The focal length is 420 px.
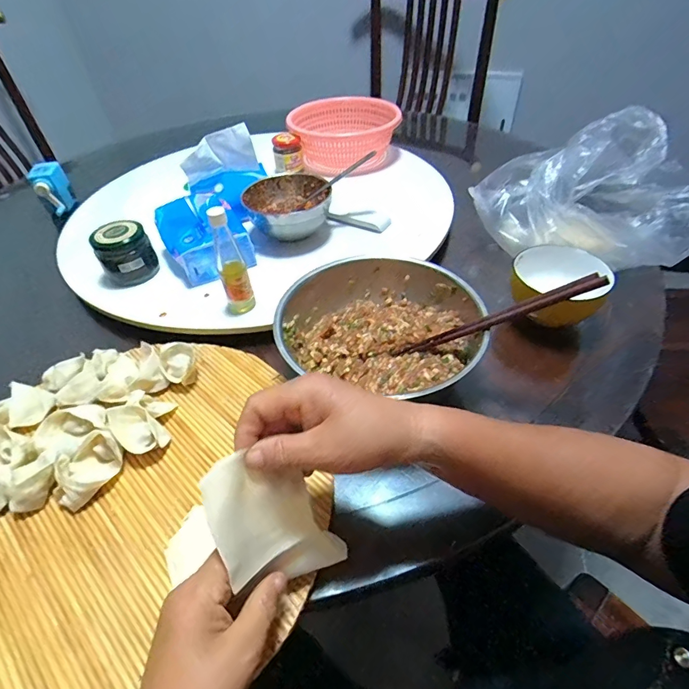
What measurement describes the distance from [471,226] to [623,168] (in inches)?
8.69

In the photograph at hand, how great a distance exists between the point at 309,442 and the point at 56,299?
0.581m

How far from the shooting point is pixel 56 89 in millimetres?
1889

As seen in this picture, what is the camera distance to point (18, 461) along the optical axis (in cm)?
40.2

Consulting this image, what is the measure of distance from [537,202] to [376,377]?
13.90 inches

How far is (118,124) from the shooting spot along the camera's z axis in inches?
77.18

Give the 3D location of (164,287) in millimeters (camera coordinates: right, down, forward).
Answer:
(-256, -82, 598)

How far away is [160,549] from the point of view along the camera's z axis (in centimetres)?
35.8

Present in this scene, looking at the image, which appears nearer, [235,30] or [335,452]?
[335,452]

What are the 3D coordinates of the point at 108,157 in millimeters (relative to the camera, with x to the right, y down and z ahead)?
(-1026, -813, 1825)

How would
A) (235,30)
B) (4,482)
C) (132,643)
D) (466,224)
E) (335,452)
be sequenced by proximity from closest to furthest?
(335,452), (132,643), (4,482), (466,224), (235,30)

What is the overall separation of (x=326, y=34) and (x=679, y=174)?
4.608ft

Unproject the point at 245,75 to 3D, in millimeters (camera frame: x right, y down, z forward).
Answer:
(-429, -1163, 1814)

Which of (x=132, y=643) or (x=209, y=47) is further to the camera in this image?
(x=209, y=47)

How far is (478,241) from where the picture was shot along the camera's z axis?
0.683 meters

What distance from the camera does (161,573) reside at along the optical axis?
34.6cm

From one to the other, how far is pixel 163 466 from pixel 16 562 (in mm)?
133

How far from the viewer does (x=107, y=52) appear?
1.785 m

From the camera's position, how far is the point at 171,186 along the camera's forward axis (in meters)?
0.726

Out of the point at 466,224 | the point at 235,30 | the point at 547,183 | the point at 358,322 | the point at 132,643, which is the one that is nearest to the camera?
the point at 132,643

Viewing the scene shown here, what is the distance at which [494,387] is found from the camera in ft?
1.549

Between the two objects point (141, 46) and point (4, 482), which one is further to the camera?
point (141, 46)

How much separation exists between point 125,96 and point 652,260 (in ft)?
7.110
